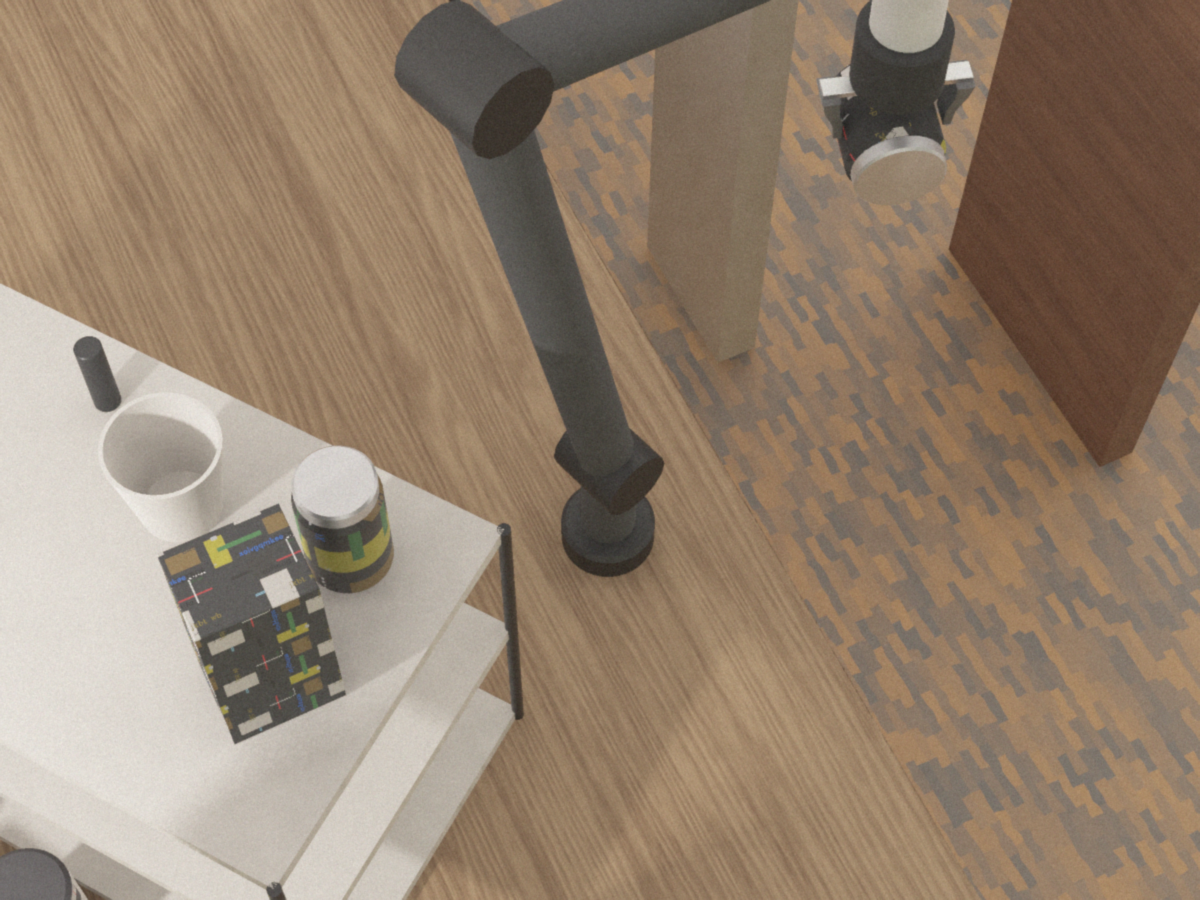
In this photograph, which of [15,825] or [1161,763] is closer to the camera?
[15,825]

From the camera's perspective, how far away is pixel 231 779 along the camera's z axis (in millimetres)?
1398

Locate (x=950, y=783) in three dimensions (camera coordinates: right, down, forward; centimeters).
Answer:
(44.6, 42.4, 267.2)

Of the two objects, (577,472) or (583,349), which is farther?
(577,472)

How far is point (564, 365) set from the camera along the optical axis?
4.975 ft

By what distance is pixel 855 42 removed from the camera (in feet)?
5.254

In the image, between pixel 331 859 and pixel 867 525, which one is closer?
pixel 331 859

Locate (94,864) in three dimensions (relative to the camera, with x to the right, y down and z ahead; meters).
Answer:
(-0.410, 0.336, 1.703)

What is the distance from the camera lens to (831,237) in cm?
309.6

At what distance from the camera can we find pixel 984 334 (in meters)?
3.012

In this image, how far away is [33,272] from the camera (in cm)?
200.9

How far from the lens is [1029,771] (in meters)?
2.681

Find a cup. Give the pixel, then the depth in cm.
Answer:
(166,462), 149.9 cm

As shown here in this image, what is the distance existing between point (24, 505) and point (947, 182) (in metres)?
1.942

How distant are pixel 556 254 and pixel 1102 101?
1.329 meters

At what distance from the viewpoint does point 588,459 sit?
66.48 inches

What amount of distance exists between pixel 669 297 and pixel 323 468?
169.3cm

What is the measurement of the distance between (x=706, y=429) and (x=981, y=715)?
550 millimetres
